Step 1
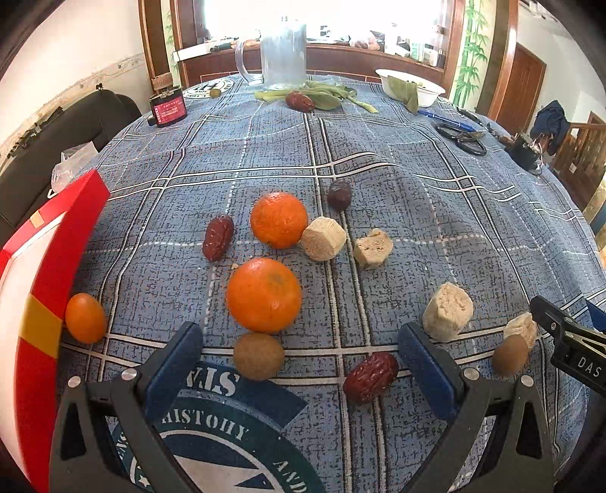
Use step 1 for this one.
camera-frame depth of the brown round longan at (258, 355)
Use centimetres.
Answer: 8.8 cm.
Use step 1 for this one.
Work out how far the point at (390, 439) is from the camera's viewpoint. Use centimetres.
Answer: 7.7 cm.
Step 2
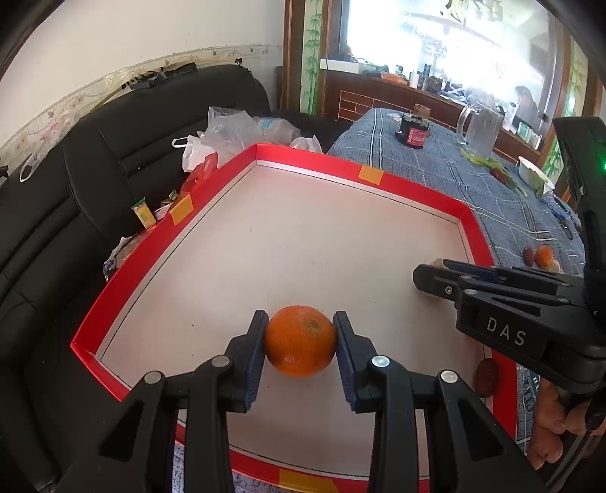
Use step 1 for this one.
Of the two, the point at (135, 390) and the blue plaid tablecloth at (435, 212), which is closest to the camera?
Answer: The point at (135, 390).
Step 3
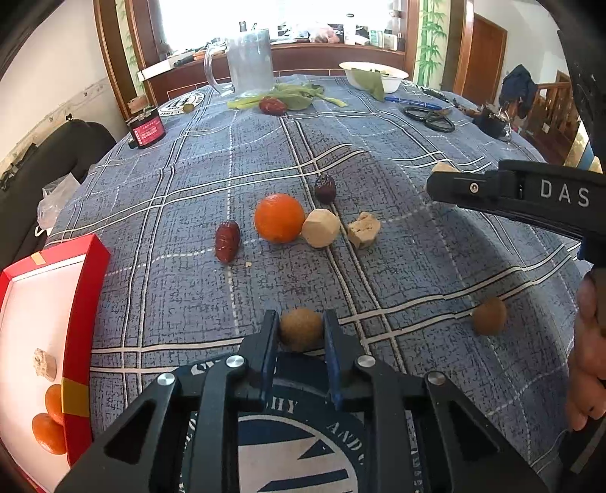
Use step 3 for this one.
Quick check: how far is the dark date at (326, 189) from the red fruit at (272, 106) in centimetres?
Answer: 20.9 cm.
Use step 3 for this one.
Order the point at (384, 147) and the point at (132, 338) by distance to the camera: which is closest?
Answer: The point at (132, 338).
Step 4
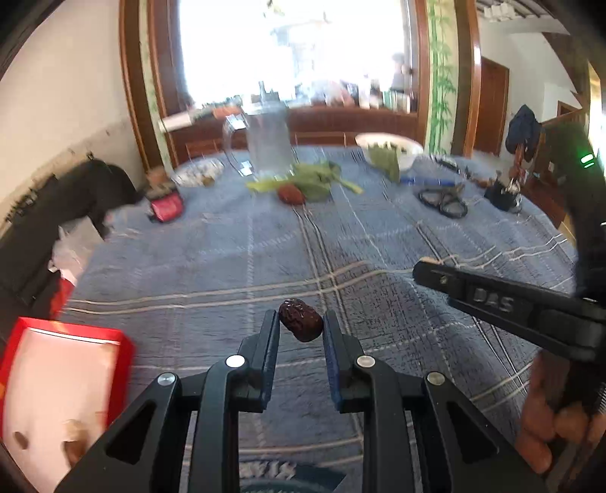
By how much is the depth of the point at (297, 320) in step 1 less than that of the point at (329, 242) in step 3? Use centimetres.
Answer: 3.3 cm.
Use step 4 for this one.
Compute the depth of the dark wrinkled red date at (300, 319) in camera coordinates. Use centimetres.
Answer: 11.6 cm.
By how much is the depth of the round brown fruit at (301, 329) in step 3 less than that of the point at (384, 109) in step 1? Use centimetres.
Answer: 20.0 cm.
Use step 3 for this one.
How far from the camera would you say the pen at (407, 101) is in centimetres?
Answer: 34.0 cm.
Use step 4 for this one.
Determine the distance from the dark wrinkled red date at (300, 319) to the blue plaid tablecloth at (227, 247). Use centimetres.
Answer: 19.6 cm.
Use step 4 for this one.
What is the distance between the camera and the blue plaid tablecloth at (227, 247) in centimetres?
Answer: 28.4 cm.
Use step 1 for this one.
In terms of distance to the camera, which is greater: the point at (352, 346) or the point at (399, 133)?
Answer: The point at (399, 133).
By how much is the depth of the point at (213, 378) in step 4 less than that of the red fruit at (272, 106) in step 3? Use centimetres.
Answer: 22.4 cm.
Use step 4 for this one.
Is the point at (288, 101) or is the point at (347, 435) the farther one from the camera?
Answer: The point at (288, 101).
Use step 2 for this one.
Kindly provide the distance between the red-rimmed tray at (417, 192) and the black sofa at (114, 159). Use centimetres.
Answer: 84.6 cm.
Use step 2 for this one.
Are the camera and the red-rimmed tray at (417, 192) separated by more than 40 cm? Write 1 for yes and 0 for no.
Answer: 0
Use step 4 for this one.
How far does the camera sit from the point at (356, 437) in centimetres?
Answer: 12.2 cm.
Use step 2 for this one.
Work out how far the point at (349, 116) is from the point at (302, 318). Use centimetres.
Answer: 124.9 cm.
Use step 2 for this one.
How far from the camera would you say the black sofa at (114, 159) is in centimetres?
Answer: 53.9 cm.
